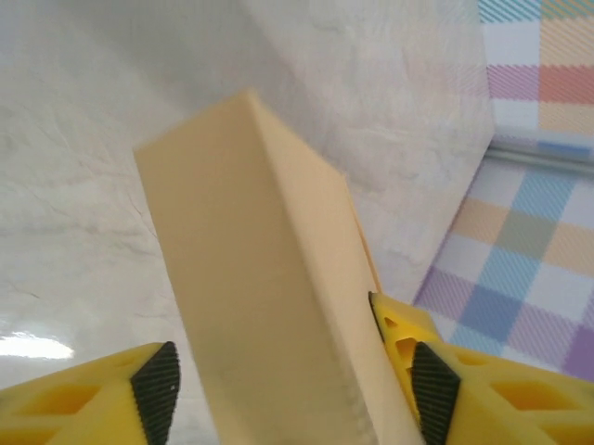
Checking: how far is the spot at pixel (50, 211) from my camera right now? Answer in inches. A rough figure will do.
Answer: 8
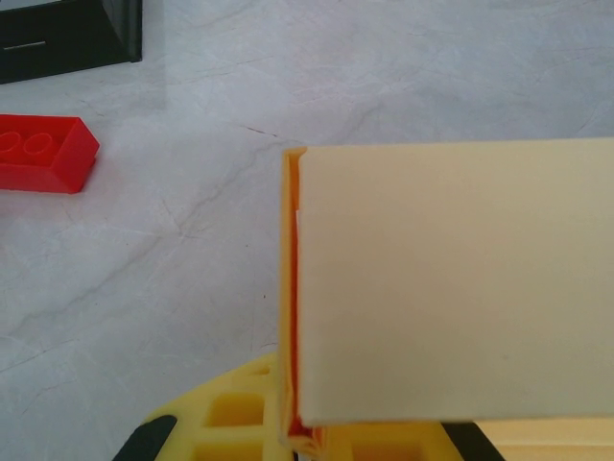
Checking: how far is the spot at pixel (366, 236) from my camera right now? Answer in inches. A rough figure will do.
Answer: 2
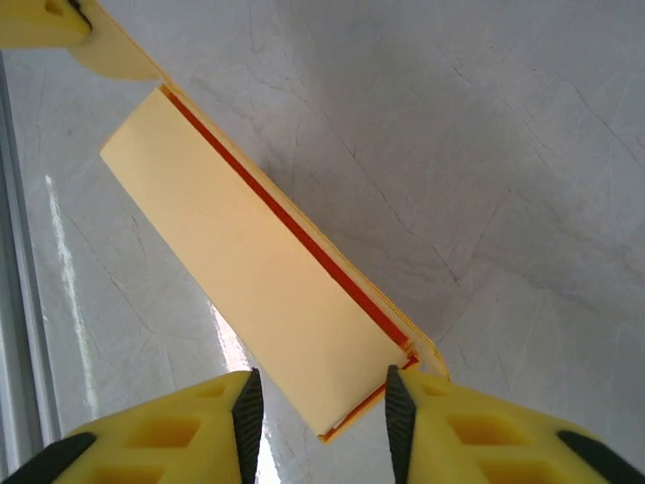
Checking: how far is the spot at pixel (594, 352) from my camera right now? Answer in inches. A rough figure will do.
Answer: 8
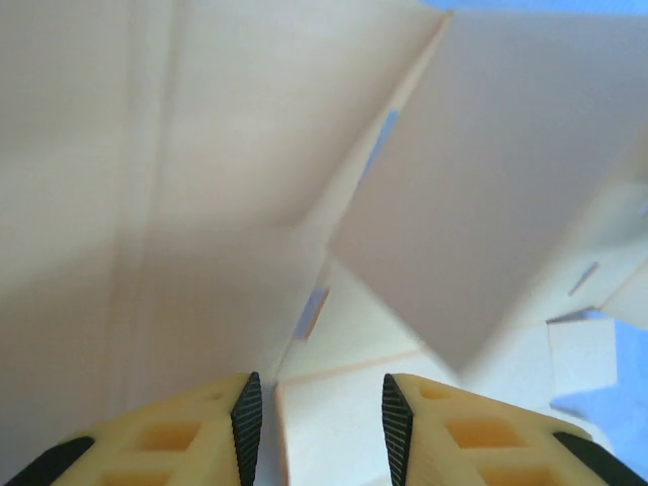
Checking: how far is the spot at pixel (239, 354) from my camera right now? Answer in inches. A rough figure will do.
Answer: 4
